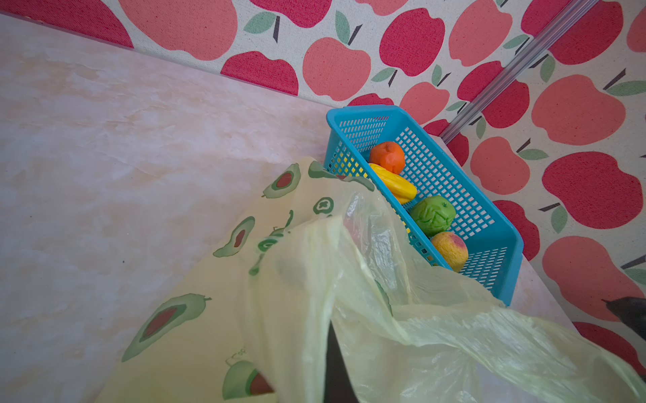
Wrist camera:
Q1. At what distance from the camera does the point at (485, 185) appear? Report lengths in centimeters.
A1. 75.9 cm

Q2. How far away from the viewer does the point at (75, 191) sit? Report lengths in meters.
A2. 0.241 m

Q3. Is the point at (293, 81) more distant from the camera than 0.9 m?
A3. no

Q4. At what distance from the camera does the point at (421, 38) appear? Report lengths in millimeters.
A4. 562 mm

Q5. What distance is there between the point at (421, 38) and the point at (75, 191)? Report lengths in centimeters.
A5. 71.2 cm

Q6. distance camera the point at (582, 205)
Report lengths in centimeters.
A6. 56.4 cm

